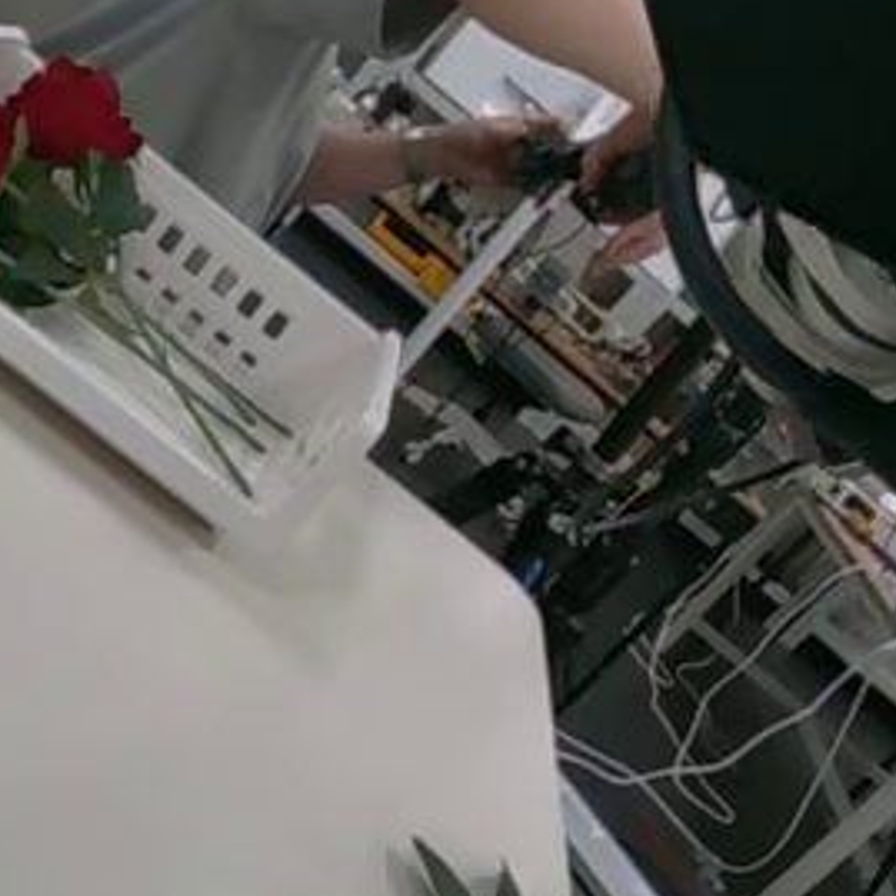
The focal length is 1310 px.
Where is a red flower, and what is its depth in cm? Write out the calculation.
Pixel: (68, 111)
Opposite edges: (27, 140), (117, 97)
Span in pixels = √((117 − 27)² + (140 − 97)²) = 100 px
Real span ≈ 6.5 cm
Depth = focal length × real span / span in pixels = 1310 × 6.5 / 100 = 85.2 cm
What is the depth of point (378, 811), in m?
0.661
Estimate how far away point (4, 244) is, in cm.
83.1
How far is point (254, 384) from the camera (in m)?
0.984
